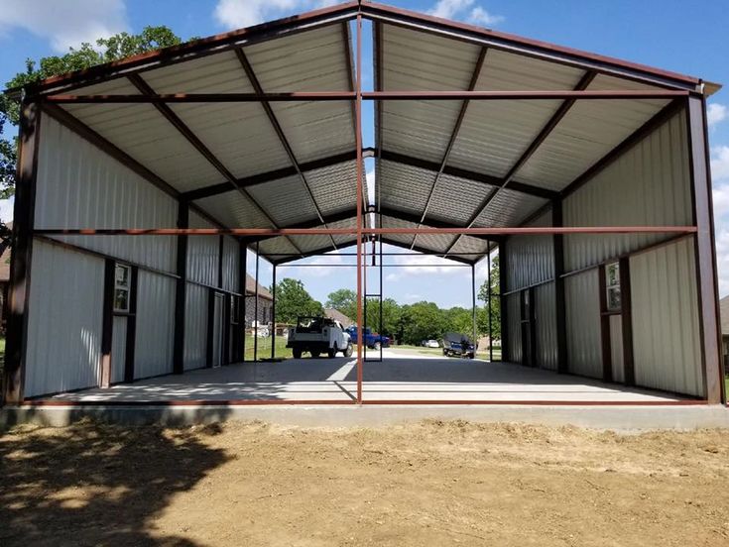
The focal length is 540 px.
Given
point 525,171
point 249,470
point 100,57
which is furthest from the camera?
point 100,57

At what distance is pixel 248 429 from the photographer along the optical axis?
692 cm

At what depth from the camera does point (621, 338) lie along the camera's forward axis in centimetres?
1065

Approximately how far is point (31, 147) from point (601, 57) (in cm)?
814

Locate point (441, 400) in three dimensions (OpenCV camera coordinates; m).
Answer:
(1.08, 1.77, 7.50)

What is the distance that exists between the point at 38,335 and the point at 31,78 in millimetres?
16509

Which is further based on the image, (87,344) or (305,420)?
(87,344)

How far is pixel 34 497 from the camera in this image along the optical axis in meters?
4.63

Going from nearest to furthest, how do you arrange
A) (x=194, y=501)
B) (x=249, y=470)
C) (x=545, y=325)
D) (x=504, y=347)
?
1. (x=194, y=501)
2. (x=249, y=470)
3. (x=545, y=325)
4. (x=504, y=347)

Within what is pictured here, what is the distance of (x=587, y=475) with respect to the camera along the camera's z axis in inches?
210

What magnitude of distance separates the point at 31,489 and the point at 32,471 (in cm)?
63

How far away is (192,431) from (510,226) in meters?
13.5

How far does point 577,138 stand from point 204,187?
28.3ft

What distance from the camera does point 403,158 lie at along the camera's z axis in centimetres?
1355

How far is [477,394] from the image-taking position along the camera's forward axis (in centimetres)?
855

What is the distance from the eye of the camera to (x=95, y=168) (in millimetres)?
9523

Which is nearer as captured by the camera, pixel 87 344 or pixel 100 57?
pixel 87 344

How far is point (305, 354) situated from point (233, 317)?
11.6 metres

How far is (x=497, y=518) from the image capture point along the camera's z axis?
418cm

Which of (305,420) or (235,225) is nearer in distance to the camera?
(305,420)

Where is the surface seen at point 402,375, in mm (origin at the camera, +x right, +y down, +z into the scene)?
(912, 2461, 13031)

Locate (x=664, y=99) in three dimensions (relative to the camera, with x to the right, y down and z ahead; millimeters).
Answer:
(4561, -2650, 8195)

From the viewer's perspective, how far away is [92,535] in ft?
12.5
